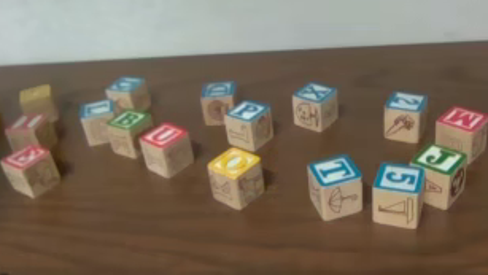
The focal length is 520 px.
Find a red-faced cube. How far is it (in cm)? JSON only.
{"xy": [167, 148], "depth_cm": 41.1}
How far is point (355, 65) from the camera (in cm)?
56.3
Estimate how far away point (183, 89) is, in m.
0.559
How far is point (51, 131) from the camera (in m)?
0.481
